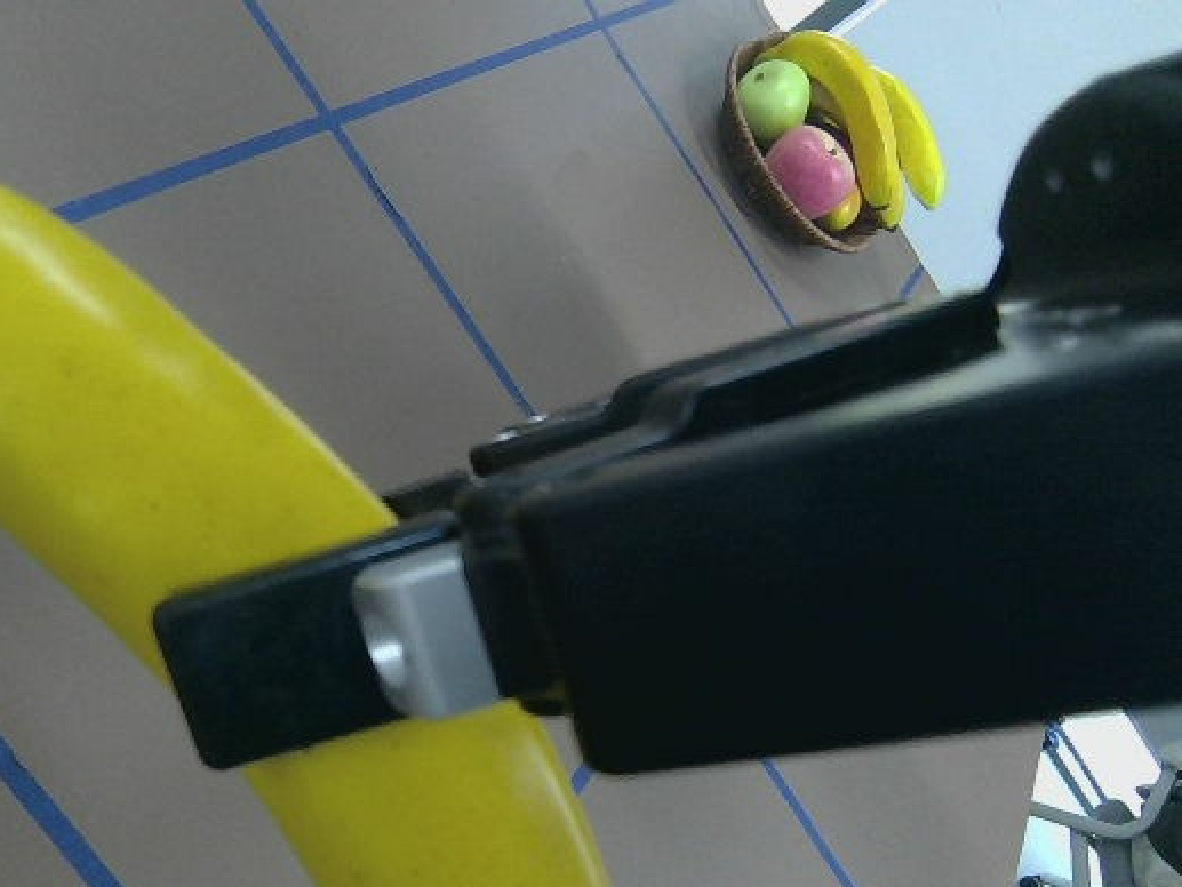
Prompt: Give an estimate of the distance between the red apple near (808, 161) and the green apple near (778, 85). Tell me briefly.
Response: About 7.8 cm, straight-line.

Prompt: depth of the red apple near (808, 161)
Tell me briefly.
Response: It's roughly 97.7 cm from the lens.

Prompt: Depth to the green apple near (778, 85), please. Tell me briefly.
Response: Maybe 98.6 cm.

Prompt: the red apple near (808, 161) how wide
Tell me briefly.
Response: About 6.3 cm across.

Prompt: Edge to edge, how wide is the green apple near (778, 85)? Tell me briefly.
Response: Probably around 6.5 cm.

